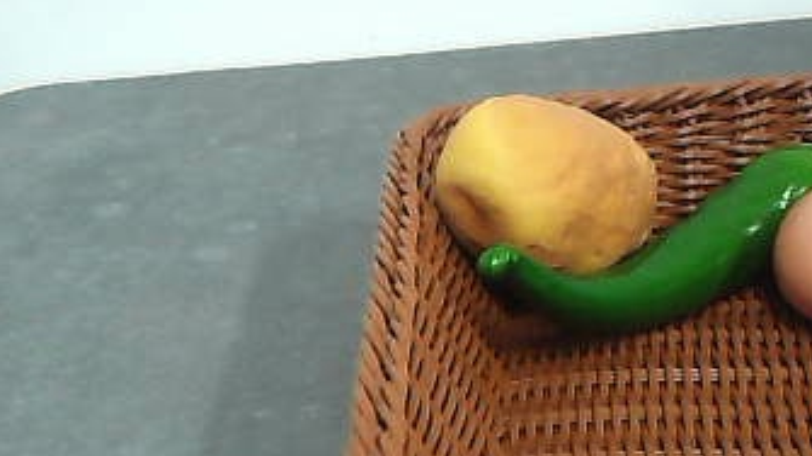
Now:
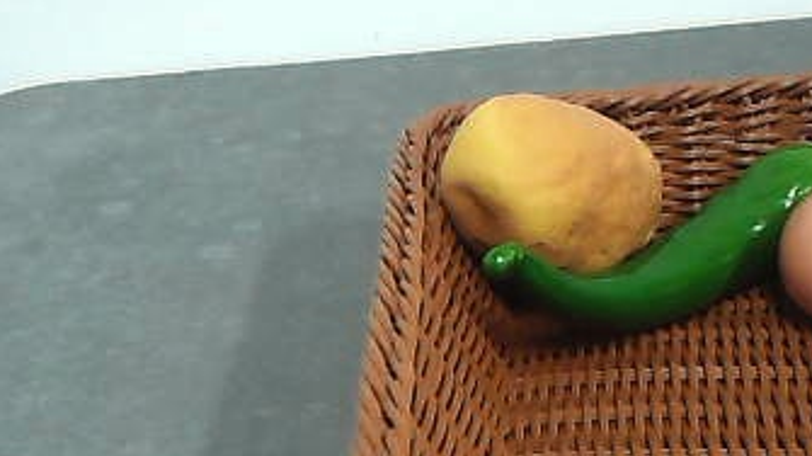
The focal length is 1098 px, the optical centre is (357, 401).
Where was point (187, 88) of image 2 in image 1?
[183, 89]
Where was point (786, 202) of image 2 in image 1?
[781, 203]
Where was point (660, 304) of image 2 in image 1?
[655, 305]
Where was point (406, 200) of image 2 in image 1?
[400, 201]
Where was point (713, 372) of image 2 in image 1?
[709, 374]
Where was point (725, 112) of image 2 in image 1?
[721, 113]
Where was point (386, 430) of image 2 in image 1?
[380, 432]
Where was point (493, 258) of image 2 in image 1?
[488, 259]
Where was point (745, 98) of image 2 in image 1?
[740, 99]
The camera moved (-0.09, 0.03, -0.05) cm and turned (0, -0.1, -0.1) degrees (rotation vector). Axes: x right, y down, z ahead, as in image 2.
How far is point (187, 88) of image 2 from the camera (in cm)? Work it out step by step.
In image 1: (183, 89)
Lens distortion: small
With the camera's turn undone = (183, 89) rotated by (0, 0.1, 0.1) degrees = (186, 89)
Parallax in x = 186 - 187 = -1 px, too small to triangulate
Depth ~ 70.1 cm
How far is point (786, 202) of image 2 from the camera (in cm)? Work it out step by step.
In image 1: (781, 203)
Lens distortion: small
With the camera's turn undone = (781, 203) rotated by (0, 0.1, 0.1) degrees = (784, 204)
Parallax in x = 784 - 786 = -2 px, too small to triangulate
Depth ~ 37.5 cm
